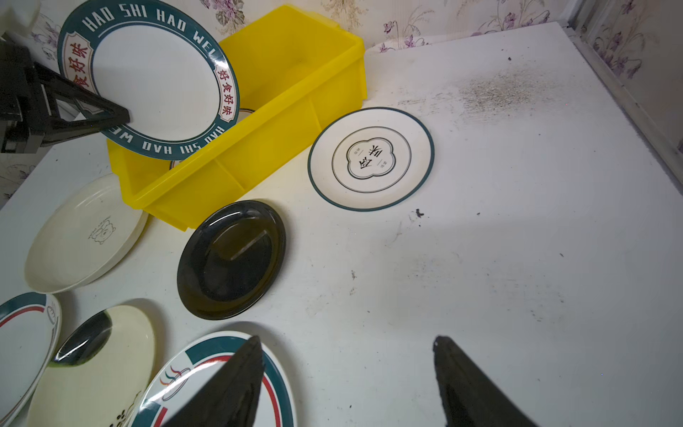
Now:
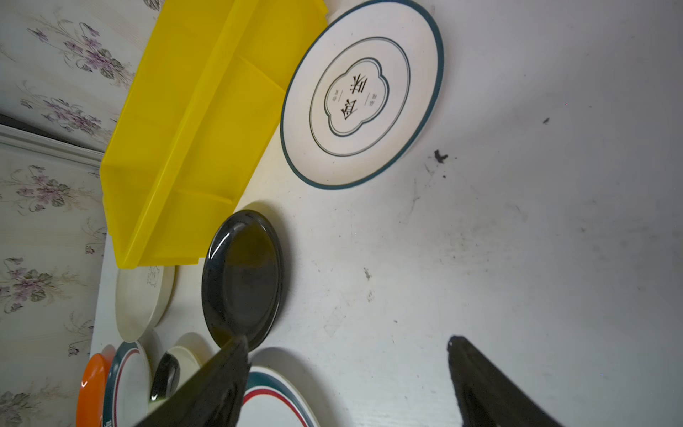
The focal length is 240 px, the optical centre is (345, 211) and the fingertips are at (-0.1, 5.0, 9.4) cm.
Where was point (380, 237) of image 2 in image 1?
[369, 252]
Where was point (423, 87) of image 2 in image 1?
[418, 170]
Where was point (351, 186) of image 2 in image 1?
[356, 211]
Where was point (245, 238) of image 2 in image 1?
[248, 224]
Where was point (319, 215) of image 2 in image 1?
[322, 225]
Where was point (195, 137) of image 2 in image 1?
[251, 130]
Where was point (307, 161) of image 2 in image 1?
[325, 184]
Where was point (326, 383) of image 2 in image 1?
[297, 355]
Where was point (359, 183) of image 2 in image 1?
[362, 211]
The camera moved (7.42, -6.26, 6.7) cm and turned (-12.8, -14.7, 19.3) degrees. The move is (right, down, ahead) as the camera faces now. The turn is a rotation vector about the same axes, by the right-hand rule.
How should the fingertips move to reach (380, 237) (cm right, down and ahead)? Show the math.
In image 1: (369, 252)
Lens distortion: small
Corrected for the turn = (369, 252) rotated by (12.8, 14.7, -19.3) degrees = (437, 178)
Parallax in y = 178 − 237 = -59 px
Pixels from centre = 178 − 211 = -33 px
Depth = (focal length × move down − pixels from centre × move ahead) / parallax = (240 × (-6.26) − (-33) × 6.7) / (-59) = (-1502.4 − (-221.1)) / (-59) = -1281.3 / (-59) = 21.7 cm
Right of the camera ≈ 3.1 cm
Down from the camera ≈ 2.2 cm
Offset = (right, down, depth) − fingertips = (3.1, 2.2, 21.7) − (-0.1, 5.0, 9.4) = (3.2, -2.8, 12.3) cm
Between the fingers? no
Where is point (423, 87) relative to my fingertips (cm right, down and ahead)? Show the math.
In image 1: (418, 170)
Lens distortion: small
Corrected for the turn = (418, 170) rotated by (12.8, 14.7, -19.3) degrees = (469, 65)
Parallax in x = 469 − 423 = 46 px
Pixels from centre = 469 − 345 = 124 px
Depth = (focal length × move right − pixels from centre × move ahead) / parallax = (240 × 7.42 − 124 × 6.7) / 46 = (1780.8 − 830.8) / 46 = 950 / 46 = 20.7 cm
Right of the camera ≈ 6.7 cm
Down from the camera ≈ -10.0 cm
Offset = (right, down, depth) − fingertips = (6.7, -10.0, 20.7) − (-0.1, 5.0, 9.4) = (6.8, -15.0, 11.3) cm
Between the fingers? no
